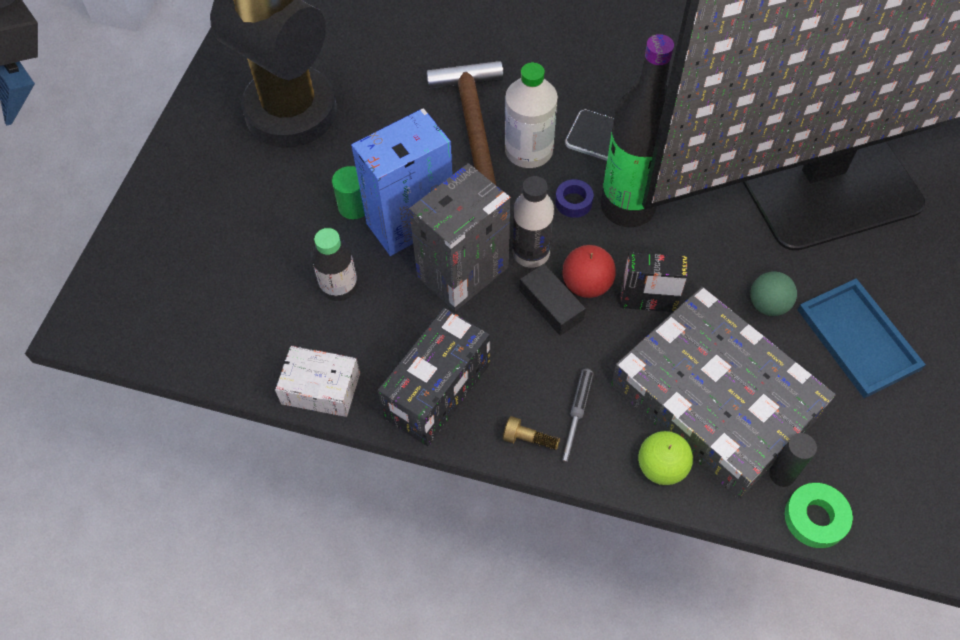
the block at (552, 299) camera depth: 1.26 meters
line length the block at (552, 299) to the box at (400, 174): 0.25 meters
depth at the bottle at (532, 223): 1.23 meters
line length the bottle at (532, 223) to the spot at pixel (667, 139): 0.19 meters
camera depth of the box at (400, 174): 1.20 meters
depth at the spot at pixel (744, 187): 1.38 meters
